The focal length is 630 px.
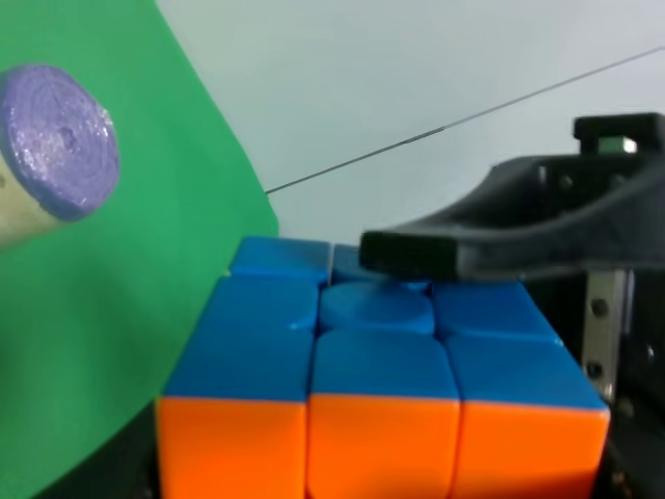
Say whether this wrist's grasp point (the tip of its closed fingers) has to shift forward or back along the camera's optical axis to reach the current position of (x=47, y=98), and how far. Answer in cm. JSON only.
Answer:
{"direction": "forward", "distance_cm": 12.3}

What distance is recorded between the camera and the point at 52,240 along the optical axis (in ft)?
1.30

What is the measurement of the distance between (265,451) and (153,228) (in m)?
0.46

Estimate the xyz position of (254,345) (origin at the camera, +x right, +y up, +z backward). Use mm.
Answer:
(-11, -12, -82)

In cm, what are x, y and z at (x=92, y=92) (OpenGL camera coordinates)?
(-18.6, 12.2, -48.2)

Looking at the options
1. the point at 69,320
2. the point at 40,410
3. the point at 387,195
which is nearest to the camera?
the point at 40,410

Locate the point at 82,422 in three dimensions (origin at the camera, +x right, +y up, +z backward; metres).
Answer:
(-0.150, -0.099, -0.373)

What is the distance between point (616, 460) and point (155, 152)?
515 mm

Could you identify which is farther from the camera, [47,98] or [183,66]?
[183,66]

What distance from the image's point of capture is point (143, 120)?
0.54m

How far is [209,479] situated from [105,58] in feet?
1.66

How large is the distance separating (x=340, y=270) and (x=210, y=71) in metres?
0.62

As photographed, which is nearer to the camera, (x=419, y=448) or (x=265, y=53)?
(x=419, y=448)

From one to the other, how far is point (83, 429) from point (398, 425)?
0.35 metres

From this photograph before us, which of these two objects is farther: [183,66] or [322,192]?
[322,192]

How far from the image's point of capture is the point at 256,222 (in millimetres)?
691

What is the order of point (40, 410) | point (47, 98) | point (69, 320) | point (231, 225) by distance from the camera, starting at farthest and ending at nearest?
point (231, 225)
point (69, 320)
point (40, 410)
point (47, 98)

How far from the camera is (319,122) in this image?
696 mm

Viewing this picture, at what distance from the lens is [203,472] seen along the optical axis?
7.4 centimetres

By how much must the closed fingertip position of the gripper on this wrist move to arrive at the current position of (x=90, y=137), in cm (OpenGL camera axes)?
(-10.7, 7.9, -14.3)

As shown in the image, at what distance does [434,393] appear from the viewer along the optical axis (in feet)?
0.24

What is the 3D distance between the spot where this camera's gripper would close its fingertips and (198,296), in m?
0.43

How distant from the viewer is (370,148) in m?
0.71

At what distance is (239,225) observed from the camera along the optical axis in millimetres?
651

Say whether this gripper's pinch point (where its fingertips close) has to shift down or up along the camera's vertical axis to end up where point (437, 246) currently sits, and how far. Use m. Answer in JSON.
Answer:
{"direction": "up", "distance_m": 0.031}

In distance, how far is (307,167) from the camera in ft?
2.37

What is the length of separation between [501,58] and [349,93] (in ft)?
0.53
